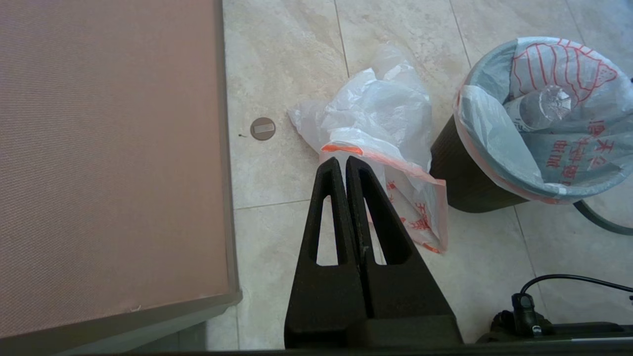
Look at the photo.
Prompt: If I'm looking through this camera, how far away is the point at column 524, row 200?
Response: That's 53.3 cm.

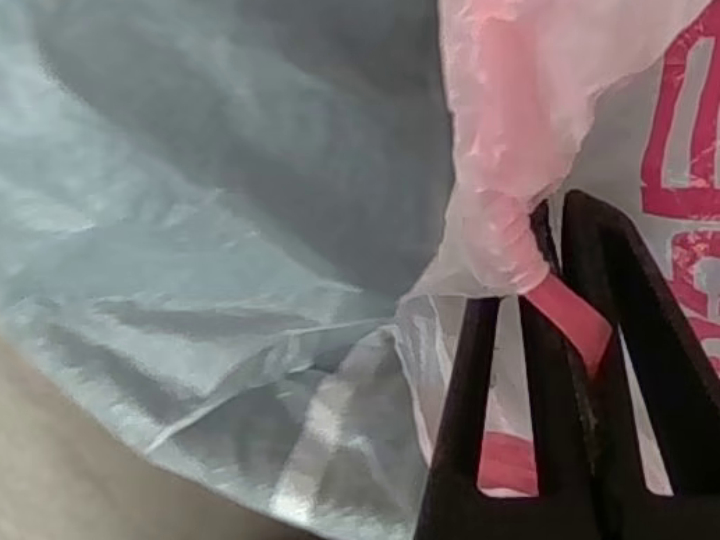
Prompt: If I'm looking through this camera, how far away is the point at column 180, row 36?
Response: That's 19.6 cm.

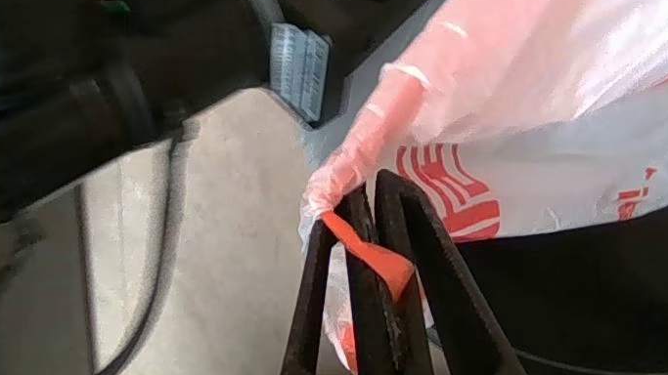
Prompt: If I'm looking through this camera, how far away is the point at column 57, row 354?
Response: That's 95.1 cm.

